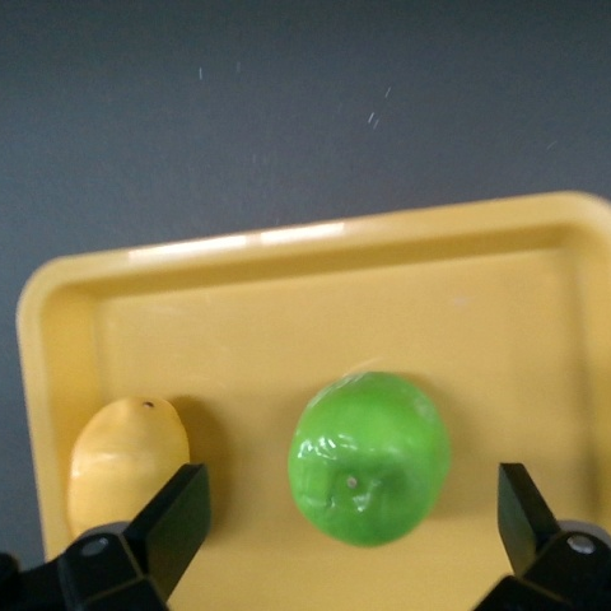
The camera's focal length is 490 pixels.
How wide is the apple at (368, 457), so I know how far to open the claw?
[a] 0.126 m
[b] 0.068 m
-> [b] 0.068 m
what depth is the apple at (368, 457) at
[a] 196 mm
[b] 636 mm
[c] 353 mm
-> [a] 196 mm
